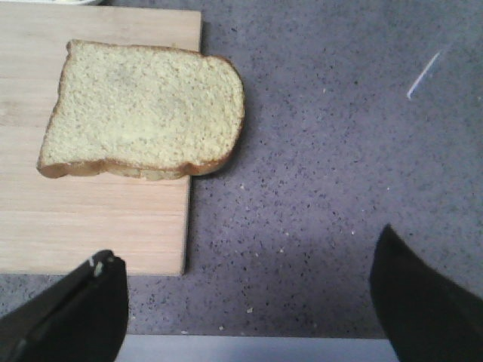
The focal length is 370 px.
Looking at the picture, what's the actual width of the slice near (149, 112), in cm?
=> About 14.1 cm across.
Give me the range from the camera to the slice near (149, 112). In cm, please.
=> Depth: 28.4 cm.
